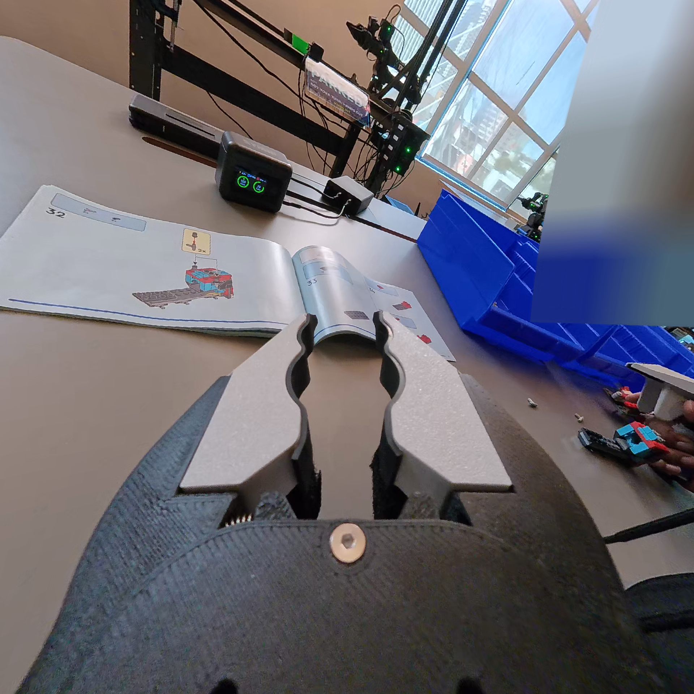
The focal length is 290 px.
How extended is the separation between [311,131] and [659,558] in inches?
93.69

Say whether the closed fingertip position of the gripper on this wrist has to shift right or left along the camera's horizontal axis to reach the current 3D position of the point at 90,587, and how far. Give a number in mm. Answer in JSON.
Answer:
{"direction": "left", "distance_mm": 43}

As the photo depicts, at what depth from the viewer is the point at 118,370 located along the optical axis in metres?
0.159

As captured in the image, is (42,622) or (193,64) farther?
(193,64)

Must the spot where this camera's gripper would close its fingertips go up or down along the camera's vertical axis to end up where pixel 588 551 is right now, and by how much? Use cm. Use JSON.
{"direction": "down", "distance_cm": 5.3}

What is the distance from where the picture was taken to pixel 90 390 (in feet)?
0.479

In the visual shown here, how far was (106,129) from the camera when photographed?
32.0 centimetres

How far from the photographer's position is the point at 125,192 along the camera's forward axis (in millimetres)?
263

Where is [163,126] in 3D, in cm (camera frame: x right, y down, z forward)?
(-22.8, -27.4, 36.2)

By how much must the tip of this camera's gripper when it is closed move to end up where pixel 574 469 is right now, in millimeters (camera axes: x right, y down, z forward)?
(238, 145, 154)

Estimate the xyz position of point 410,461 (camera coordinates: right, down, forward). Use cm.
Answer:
(1.5, 2.7, 6.8)

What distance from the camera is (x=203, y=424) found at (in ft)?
0.254

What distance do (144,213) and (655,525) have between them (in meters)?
0.478

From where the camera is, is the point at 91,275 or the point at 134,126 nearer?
the point at 91,275

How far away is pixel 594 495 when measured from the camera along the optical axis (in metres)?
0.290

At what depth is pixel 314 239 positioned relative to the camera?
1.258 ft

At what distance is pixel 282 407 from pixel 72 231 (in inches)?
9.20

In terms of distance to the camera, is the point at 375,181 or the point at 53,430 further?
the point at 375,181

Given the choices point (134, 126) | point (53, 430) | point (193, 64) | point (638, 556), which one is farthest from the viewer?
point (193, 64)

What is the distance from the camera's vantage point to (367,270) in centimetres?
39.4

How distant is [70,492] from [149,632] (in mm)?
116

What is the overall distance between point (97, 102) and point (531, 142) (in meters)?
4.005

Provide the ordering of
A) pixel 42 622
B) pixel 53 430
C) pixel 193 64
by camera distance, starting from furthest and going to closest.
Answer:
pixel 193 64 → pixel 53 430 → pixel 42 622

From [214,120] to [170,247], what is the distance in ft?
7.784

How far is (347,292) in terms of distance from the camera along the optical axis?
11.13 inches

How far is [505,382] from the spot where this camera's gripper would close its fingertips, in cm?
29.8

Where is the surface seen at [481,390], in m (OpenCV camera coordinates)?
(0.041, 0.013, 0.088)
